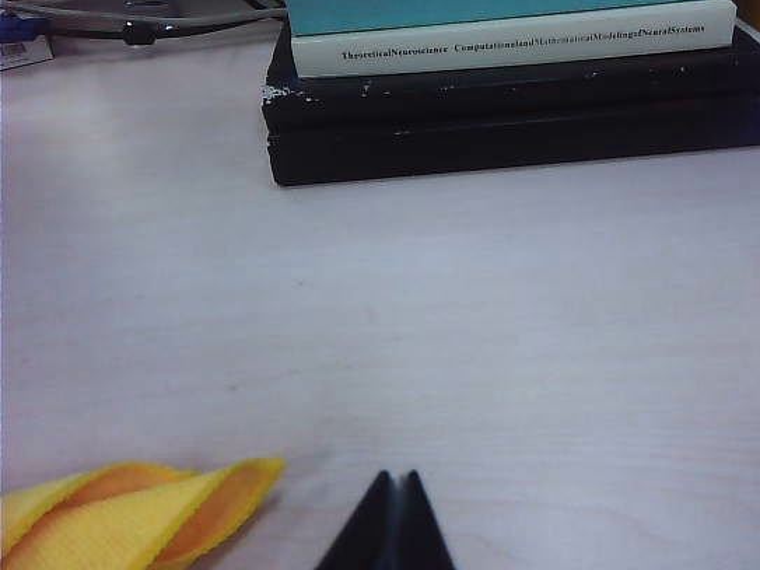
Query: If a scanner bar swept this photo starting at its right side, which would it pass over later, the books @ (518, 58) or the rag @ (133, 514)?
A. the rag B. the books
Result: A
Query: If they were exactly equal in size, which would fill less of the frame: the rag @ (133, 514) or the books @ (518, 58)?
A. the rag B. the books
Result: B
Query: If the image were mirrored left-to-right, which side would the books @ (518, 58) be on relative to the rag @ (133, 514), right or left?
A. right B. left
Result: B
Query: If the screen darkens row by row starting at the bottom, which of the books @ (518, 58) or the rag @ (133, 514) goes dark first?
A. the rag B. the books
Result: A
